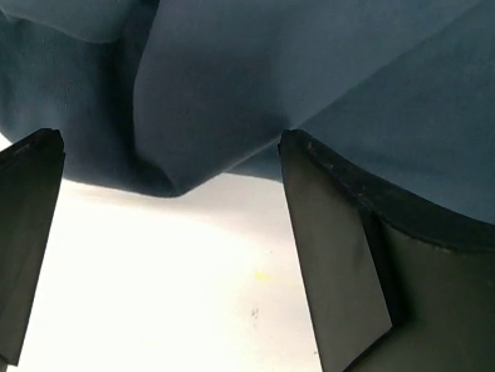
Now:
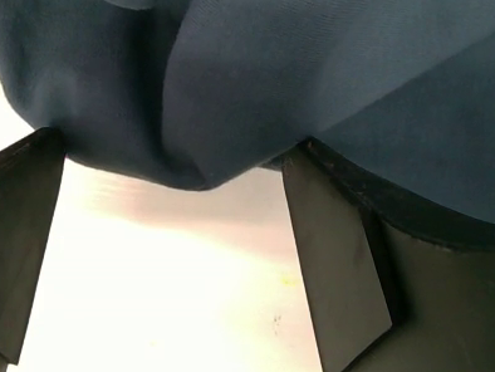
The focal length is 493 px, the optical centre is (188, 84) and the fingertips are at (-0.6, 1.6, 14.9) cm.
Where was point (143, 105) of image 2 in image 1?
[117, 123]
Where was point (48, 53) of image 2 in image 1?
[30, 81]
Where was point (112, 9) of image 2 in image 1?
[83, 42]
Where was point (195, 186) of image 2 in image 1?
[166, 194]
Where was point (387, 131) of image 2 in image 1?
[335, 135]
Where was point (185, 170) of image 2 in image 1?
[156, 180]
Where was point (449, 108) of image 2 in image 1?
[385, 111]
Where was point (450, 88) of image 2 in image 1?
[388, 94]
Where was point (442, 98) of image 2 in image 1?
[381, 104]
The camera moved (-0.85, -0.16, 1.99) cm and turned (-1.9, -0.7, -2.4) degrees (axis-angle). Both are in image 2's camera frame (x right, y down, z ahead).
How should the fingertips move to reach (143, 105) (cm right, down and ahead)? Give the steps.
In image 1: (117, 123)
Lens distortion: small
Corrected for the turn = (117, 123) rotated by (1.9, 0.7, 2.4) degrees = (122, 104)
Parallax in x = 122 - 143 = -21 px
Pixels from centre = 122 - 188 = -66 px
Depth = (focal length * move right - pixels from centre * move ahead) / parallax = (493 * (-0.85) - (-66) * 1.99) / (-21) = (-419.05 - (-131.34)) / (-21) = -287.71 / (-21) = 13.7 cm
Right of the camera = (x - centre x) * depth / focal length = (143 - 188) * 13.7 / 493 = -1.3 cm
Down from the camera = (y - centre y) * depth / focal length = (105 - 84) * 13.7 / 493 = 0.6 cm
Offset = (right, down, depth) - fingertips = (-1.3, 0.6, 13.7) - (-0.6, 1.6, 14.9) = (-0.7, -1.0, -1.2) cm
Between the fingers? maybe
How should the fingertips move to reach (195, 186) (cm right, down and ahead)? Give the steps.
In image 1: (166, 194)
Lens distortion: small
Corrected for the turn = (166, 194) rotated by (1.9, 0.7, 2.4) degrees = (168, 176)
Parallax in x = 168 - 195 = -27 px
Pixels from centre = 168 - 188 = -20 px
Depth = (focal length * move right - pixels from centre * move ahead) / parallax = (493 * (-0.85) - (-20) * 1.99) / (-27) = (-419.05 - (-39.8)) / (-27) = -379.25 / (-27) = 14.0 cm
Right of the camera = (x - centre x) * depth / focal length = (195 - 188) * 14.0 / 493 = 0.2 cm
Down from the camera = (y - centre y) * depth / focal length = (186 - 84) * 14.0 / 493 = 2.9 cm
Offset = (right, down, depth) - fingertips = (0.2, 2.9, 14.0) - (-0.6, 1.6, 14.9) = (0.8, 1.3, -0.9) cm
Between the fingers? yes
